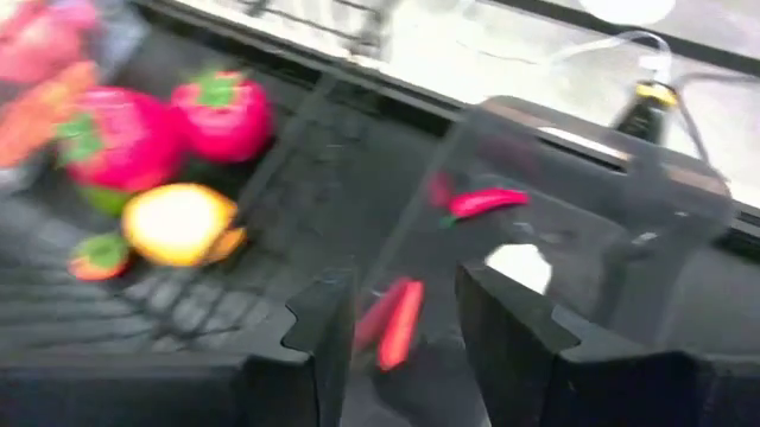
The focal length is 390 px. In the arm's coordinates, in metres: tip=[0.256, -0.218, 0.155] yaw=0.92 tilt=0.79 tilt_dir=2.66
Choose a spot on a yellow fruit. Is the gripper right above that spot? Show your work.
Yellow fruit: pixel (178, 215)
Going straight down, the gripper lands at: (436, 338)
Offset right in the picture: about -0.163 m
Offset up in the picture: about 0.076 m
Picture right, in the arm's axes = (cos(yaw), sin(yaw)) = (cos(0.92), sin(0.92)) = (0.606, 0.796)
Picture up, in the arm's axes = (-sin(yaw), cos(yaw)) = (-0.796, 0.606)
Move = offset right * picture right + offset up * picture up = -0.163 * (0.606, 0.796) + 0.076 * (-0.796, 0.606) = (-0.159, -0.084) m
Target = tip + move = (0.256, -0.218) + (-0.159, -0.084) = (0.097, -0.302) m
Length of the move = sqrt((-0.159)^2 + (-0.084)^2) = 0.180 m
Lined up (within 0.02 m)? 0.180 >= 0.02, so no
